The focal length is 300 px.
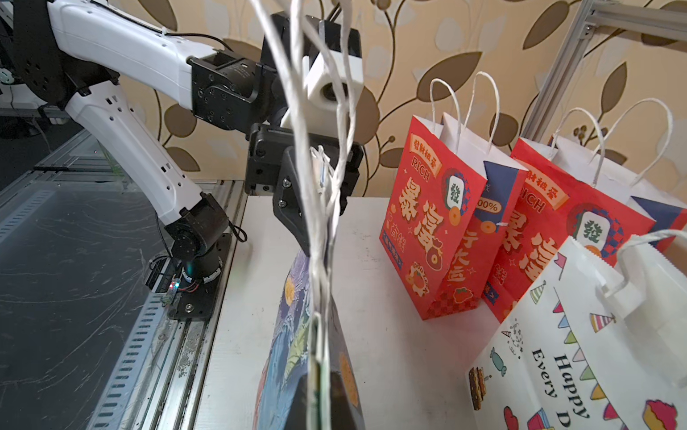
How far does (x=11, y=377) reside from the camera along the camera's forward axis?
380 millimetres

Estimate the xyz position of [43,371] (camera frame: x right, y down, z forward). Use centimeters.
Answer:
(-43.3, 21.0, 39.1)

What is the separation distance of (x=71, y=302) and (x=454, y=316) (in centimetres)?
67.0

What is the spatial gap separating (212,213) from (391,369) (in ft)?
1.212

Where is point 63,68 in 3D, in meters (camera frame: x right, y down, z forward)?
(-0.331, -0.161, 0.330)

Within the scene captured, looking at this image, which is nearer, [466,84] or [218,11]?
[218,11]

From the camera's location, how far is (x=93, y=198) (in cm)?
68.8

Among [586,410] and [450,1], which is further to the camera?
[450,1]

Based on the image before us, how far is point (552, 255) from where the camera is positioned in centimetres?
45.2

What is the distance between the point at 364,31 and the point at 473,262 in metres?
0.487

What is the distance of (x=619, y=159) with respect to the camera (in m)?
0.613

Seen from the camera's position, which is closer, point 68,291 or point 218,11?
point 68,291

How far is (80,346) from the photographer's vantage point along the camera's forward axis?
424 mm

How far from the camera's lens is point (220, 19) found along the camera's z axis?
609mm

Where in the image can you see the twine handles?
(320, 155)

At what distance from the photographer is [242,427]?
0.376m

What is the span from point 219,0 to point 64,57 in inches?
14.20

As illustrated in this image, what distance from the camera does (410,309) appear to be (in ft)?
1.799
